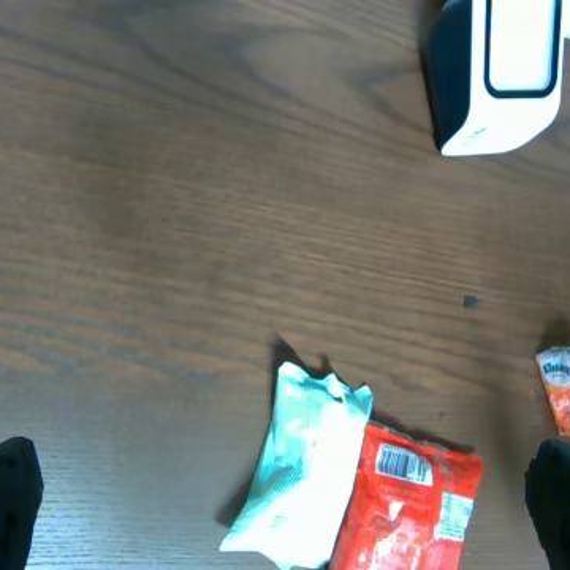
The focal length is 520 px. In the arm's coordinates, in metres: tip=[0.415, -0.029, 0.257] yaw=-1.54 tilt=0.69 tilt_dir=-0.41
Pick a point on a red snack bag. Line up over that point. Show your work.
Red snack bag: pixel (418, 477)
Spot straight below the gripper: (146, 394)
Offset right in the image ≈ 0.189 m
Offset up in the image ≈ -0.059 m
Image right, in the arm's axes = (cos(yaw), sin(yaw)) = (cos(-1.54), sin(-1.54)) = (0.031, -1.000)
Image up, in the arm's axes = (-sin(yaw), cos(yaw)) = (1.000, 0.031)
Move = offset right * image right + offset up * image up = 0.189 * (0.031, -1.000) + (-0.059) * (1.000, 0.031) = (-0.053, -0.191) m
New position = tip + move = (0.415, -0.029) + (-0.053, -0.191) = (0.362, -0.220) m
Distance to move = sqrt((-0.053)^2 + (-0.191)^2) = 0.198 m
Already lined up (within 0.02 m)? 0.198 >= 0.02, so no
